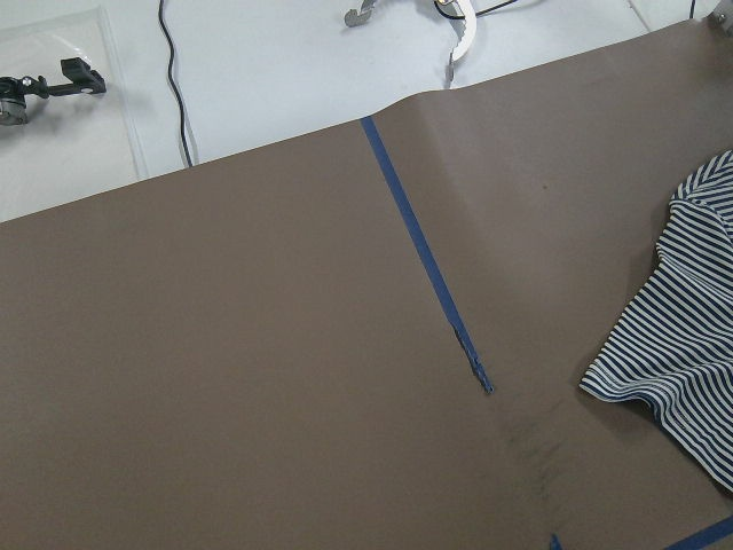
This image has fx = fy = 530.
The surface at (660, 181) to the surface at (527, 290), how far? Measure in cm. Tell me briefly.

About 16.4 centimetres apart.

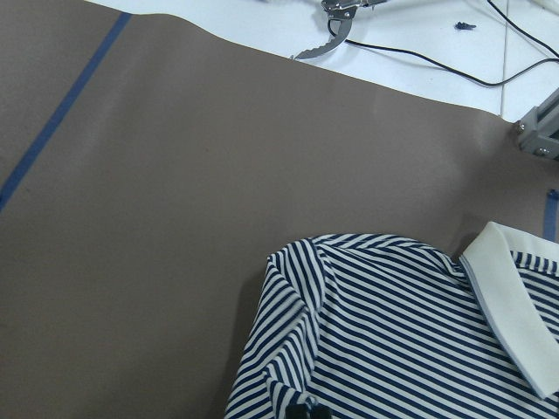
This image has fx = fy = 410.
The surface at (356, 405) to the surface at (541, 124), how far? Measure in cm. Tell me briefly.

About 25.9 centimetres apart.

